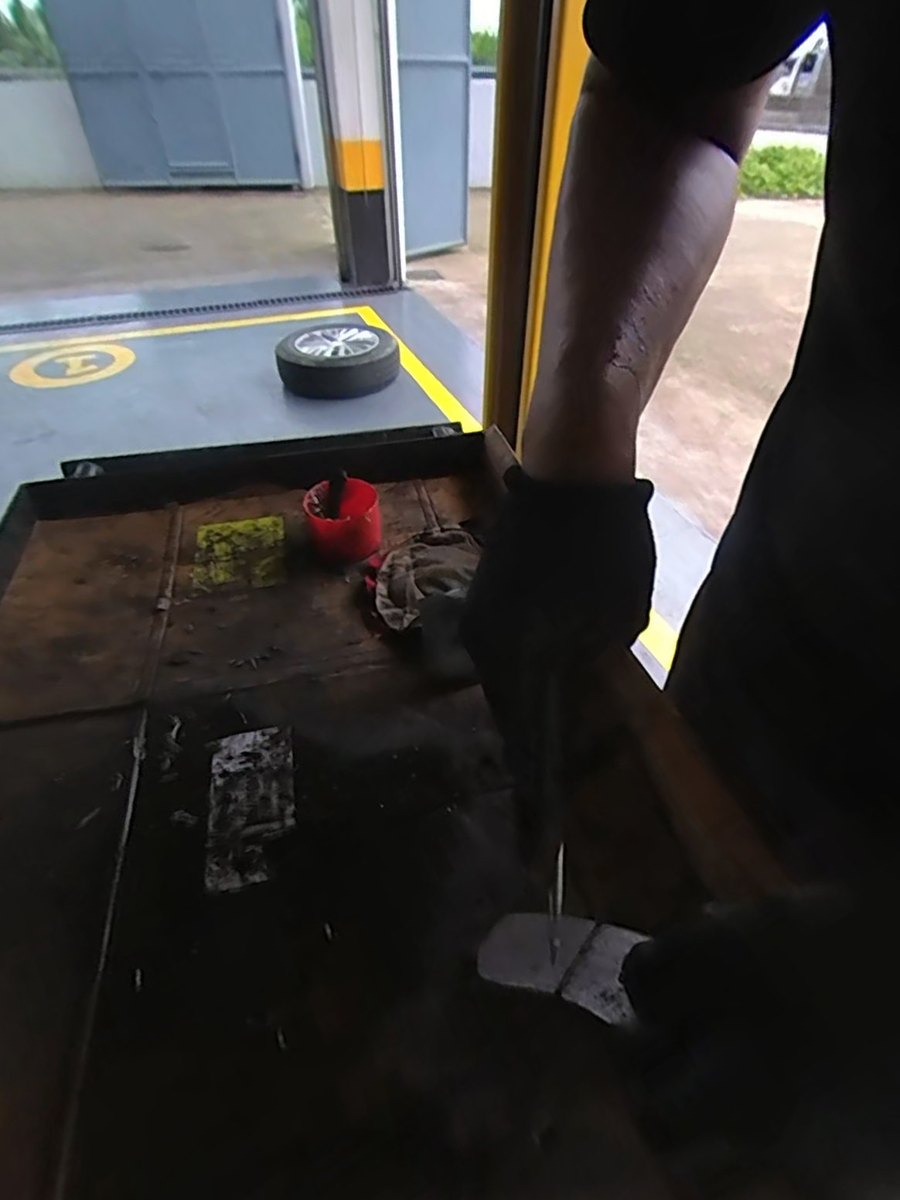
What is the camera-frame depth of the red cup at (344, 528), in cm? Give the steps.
Opposite edges: (348, 477), (348, 563)
True size parallel to the image plane: about 7.9 cm
Size in the image = 563 - 477 = 86 px
Focal length: about 570 px
Distance from the camera = focal length * true size / size in the image = 570 * 7.9 / 86 = 52.4 cm
